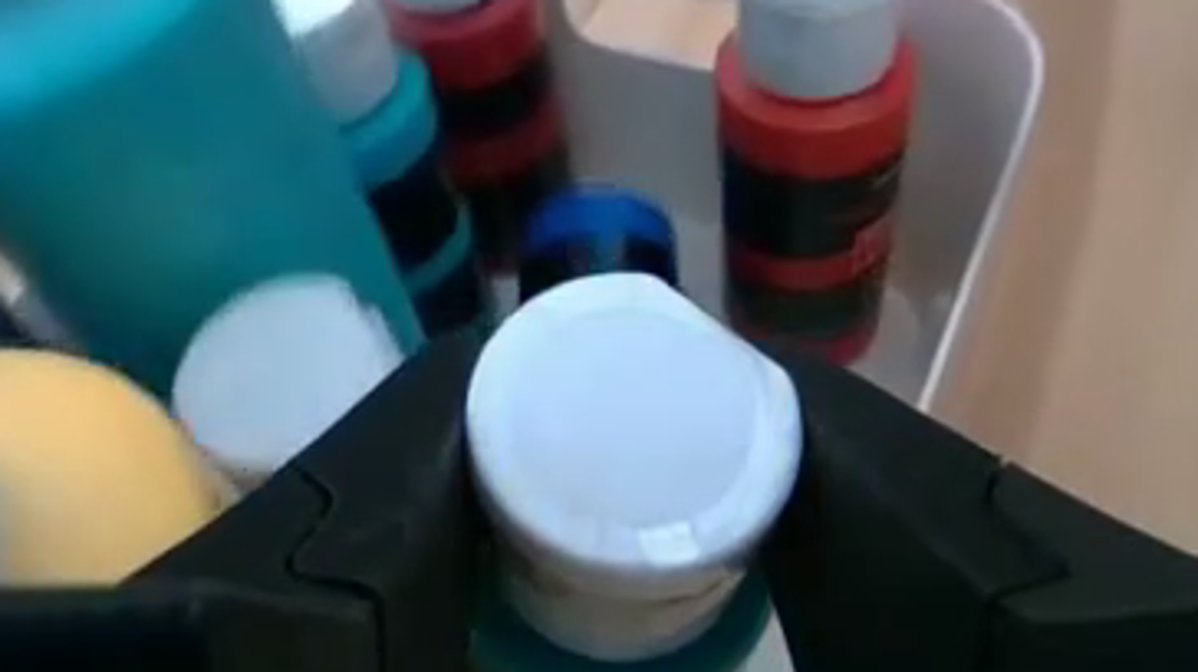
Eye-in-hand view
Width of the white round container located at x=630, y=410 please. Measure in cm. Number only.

2.6

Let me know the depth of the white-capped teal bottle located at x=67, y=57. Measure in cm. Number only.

11.2

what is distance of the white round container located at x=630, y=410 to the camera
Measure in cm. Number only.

8.5

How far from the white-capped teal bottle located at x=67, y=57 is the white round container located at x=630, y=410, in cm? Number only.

7.0

